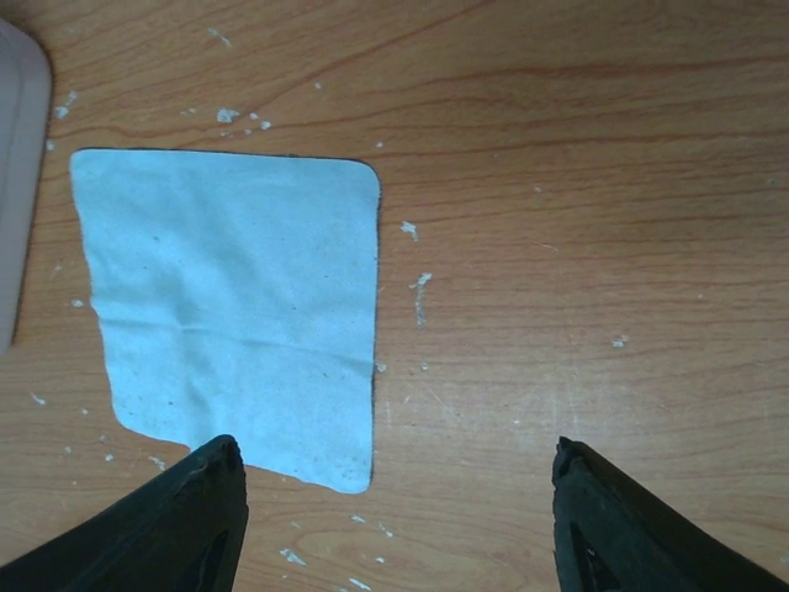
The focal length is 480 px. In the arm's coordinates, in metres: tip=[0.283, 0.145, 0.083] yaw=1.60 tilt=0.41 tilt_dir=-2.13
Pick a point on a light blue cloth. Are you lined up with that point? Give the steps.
Light blue cloth: at (234, 262)
Going straight down, the gripper lands at: (477, 336)
Gap right in the picture: about -0.094 m
Gap up in the picture: about 0.021 m
Picture right, in the arm's axes = (cos(yaw), sin(yaw)) = (cos(1.60), sin(1.60)) = (-0.029, 1.000)
Picture up, in the arm's axes = (-sin(yaw), cos(yaw)) = (-1.000, -0.029)
Move = gap right * picture right + gap up * picture up = -0.094 * (-0.029, 1.000) + 0.021 * (-1.000, -0.029) = (-0.018, -0.095) m
New position = tip + move = (0.283, 0.145) + (-0.018, -0.095) = (0.265, 0.050) m
Length of the move = sqrt((-0.018)^2 + (-0.095)^2) = 0.097 m
Lined up (within 0.02 m)? 0.097 >= 0.02, so no
